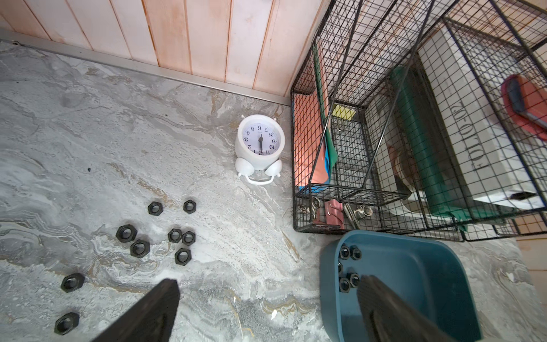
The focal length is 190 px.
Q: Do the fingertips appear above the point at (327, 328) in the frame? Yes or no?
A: yes
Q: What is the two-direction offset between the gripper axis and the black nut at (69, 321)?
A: left: 0.232 meters, down: 0.154 meters
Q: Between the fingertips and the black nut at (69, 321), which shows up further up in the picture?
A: the fingertips
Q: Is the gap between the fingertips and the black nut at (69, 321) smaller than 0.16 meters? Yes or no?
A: no
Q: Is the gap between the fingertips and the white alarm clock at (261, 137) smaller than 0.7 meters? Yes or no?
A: yes
